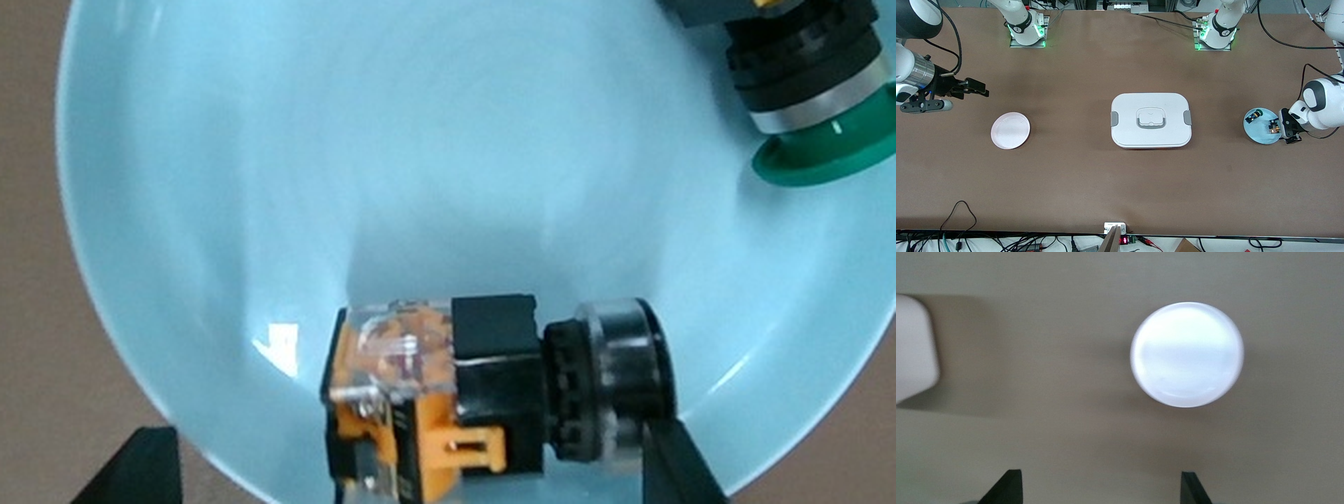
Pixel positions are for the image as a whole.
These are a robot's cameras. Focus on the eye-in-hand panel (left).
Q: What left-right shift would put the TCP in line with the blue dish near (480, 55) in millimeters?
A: 14 mm right
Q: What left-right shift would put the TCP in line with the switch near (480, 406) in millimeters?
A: 13 mm right
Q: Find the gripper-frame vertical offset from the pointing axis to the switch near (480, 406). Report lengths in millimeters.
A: 14 mm up
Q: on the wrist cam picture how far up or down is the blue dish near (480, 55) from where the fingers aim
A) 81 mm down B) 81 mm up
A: B)
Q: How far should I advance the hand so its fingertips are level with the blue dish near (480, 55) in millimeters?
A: 19 mm
